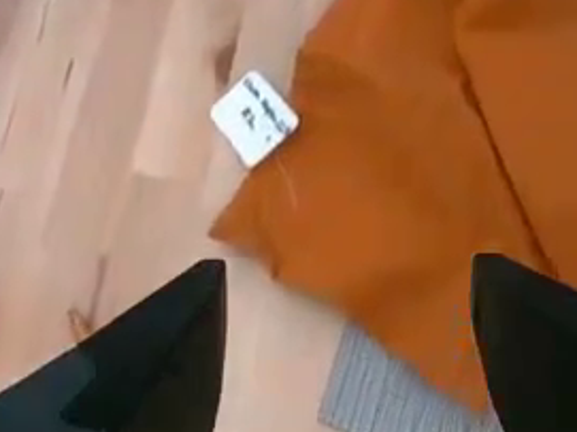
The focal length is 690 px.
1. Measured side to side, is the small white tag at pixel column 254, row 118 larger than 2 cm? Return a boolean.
true
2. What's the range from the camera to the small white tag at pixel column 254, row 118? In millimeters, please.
about 364 mm
